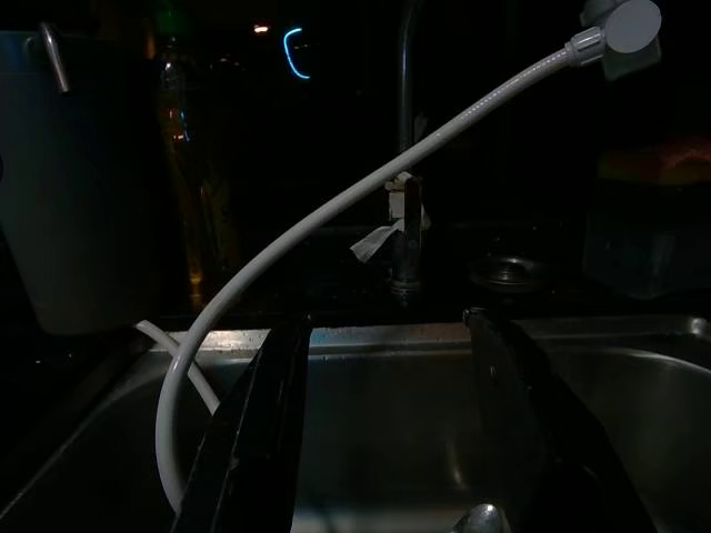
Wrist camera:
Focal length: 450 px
Along the optical axis, the spot at (199,288) is offset behind the spot at (93,465) by 12.7 cm.
The z-distance from the camera to the spot at (99,374) is 36.2 cm.
Taking depth into account, the spot at (150,36) and the spot at (87,264) are 20.1 cm apart.
From where the picture was taken, the spot at (648,156) is about 42.8 cm away.
The distance between the camera and the spot at (384,327) comes out to 39.0 cm.
